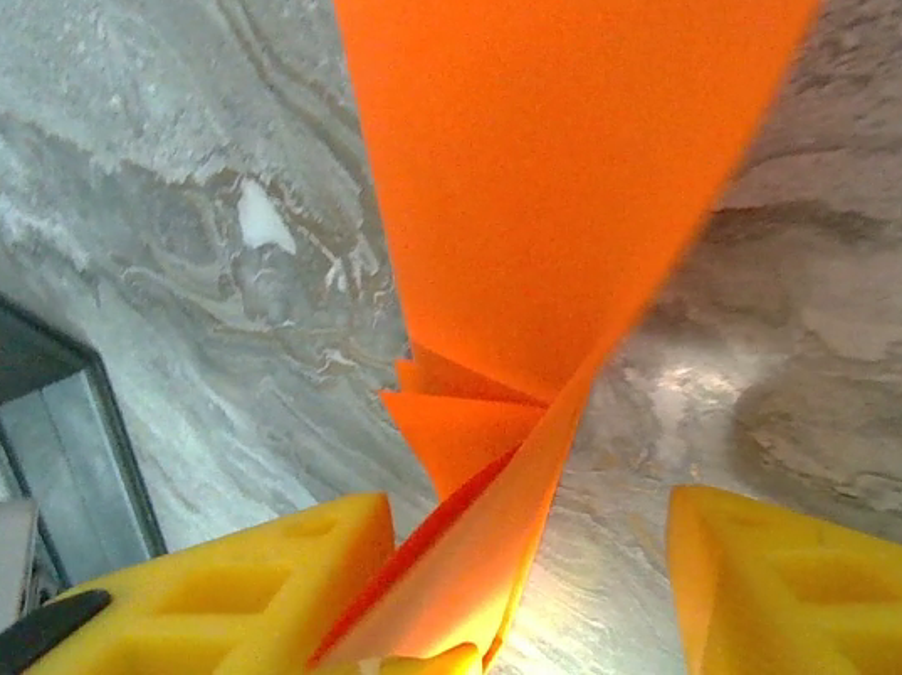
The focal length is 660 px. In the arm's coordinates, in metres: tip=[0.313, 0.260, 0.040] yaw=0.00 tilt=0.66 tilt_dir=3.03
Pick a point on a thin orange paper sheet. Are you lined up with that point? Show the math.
Thin orange paper sheet: pixel (573, 41)
Spot straight below the gripper: (618, 439)
Error right in the picture ≈ -0.007 m
Error up in the picture ≈ 0.064 m
Picture right, in the arm's axes = (cos(yaw), sin(yaw)) = (cos(0.00), sin(0.00)) = (1.000, 0.000)
Picture up, in the arm's axes = (-sin(yaw), cos(yaw)) = (0.000, 1.000)
Move = error right · picture right + error up · picture up = -0.007 · (1.000, 0.000) + 0.064 · (0.000, 1.000) = (-0.007, 0.064) m
Target = tip + move = (0.313, 0.260) + (-0.007, 0.064) = (0.306, 0.324) m
Distance to move = √((-0.007)² + 0.064²) = 0.064 m
Lined up (within 0.02 m)? 0.064 ≥ 0.02, so no
